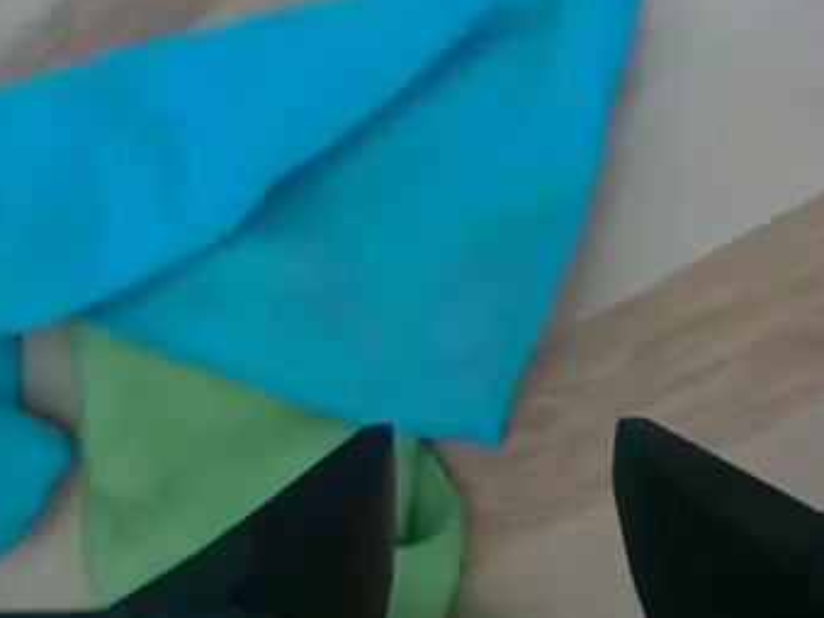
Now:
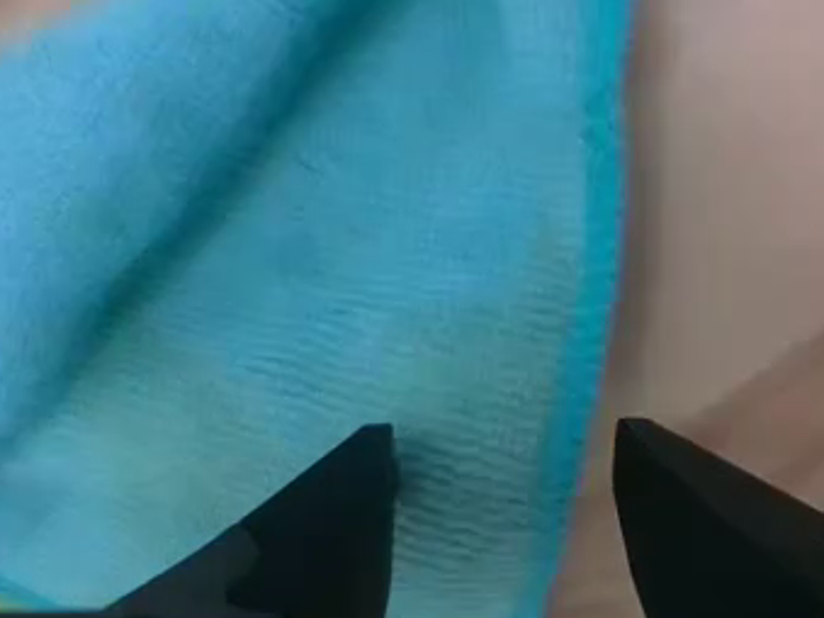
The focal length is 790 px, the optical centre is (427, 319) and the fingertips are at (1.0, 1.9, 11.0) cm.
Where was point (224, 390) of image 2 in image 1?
[346, 249]
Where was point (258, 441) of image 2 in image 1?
[362, 282]
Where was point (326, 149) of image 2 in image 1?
[437, 114]
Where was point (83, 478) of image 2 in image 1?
[243, 286]
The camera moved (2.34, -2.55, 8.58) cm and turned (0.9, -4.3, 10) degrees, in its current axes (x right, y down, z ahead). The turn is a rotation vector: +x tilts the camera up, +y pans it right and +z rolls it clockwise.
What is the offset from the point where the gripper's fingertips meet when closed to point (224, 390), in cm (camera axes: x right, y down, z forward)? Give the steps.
Match in image 1: (346, 249)
Lens distortion: small
Corrected for the turn = (346, 249) rotated by (-0.9, 4.3, -10) degrees = (396, 272)
Parallax in x = 396 − 224 = 172 px
Pixels from centre = 396 − 427 = -31 px
Depth = (focal length × move right − pixels from centre × move ahead) ÷ parallax = (790 × 2.34 − (-31) × 8.58) ÷ 172 = (1848.6 − (-265.98)) ÷ 172 = 2114.58 ÷ 172 = 12.3 cm
Right of the camera = (x − centre x) × depth ÷ focal length = (224 − 427) × 12.3 ÷ 790 = -3.2 cm
Down from the camera = (y − centre y) × depth ÷ focal length = (390 − 319) × 12.3 ÷ 790 = 1.1 cm
From the fingertips = (right, down, depth) − fingertips = (-3.2, 1.1, 12.3) − (1.0, 1.9, 11.0) = (-4.2, -0.8, 1.3) cm
Would closing now pinch that exact spot? no
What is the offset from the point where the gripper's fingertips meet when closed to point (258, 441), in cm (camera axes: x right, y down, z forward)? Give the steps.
Match in image 1: (362, 282)
Lens distortion: small
Corrected for the turn = (362, 282) rotated by (-0.9, 4.3, -10) degrees = (417, 301)
Parallax in x = 417 − 258 = 159 px
Pixels from centre = 417 − 427 = -10 px
Depth = (focal length × move right − pixels from centre × move ahead) ÷ parallax = (790 × 2.34 − (-10) × 8.58) ÷ 159 = (1848.6 − (-85.8)) ÷ 159 = 1934.4 ÷ 159 = 12.2 cm
Right of the camera = (x − centre x) × depth ÷ focal length = (258 − 427) × 12.2 ÷ 790 = -2.6 cm
Down from the camera = (y − centre y) × depth ÷ focal length = (441 − 319) × 12.2 ÷ 790 = 1.9 cm
From the fingertips = (right, down, depth) − fingertips = (-2.6, 1.9, 12.2) − (1.0, 1.9, 11.0) = (-3.6, 0.0, 1.2) cm
Would closing now pinch that exact spot? maybe
